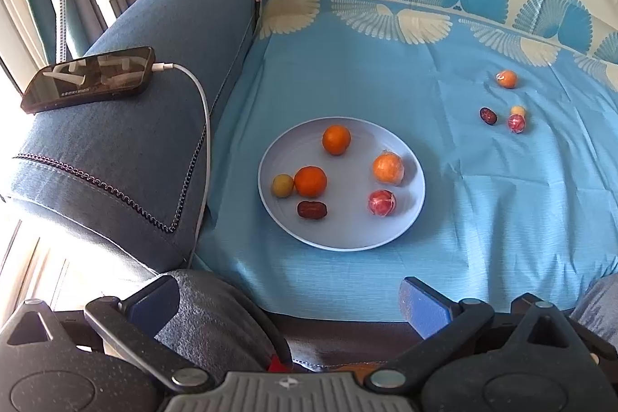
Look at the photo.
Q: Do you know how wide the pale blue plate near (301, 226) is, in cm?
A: 20.2 centimeters, roughly.
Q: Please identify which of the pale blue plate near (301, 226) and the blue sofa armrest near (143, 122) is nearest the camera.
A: The blue sofa armrest is closer to the camera.
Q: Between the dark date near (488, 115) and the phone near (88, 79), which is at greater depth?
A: The dark date, by depth.
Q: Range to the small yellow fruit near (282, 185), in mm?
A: Its depth is about 394 millimeters.
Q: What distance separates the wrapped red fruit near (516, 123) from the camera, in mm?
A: 444 millimeters, roughly.
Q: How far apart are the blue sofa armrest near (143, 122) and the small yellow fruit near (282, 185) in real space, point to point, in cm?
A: It's about 17.3 centimeters.
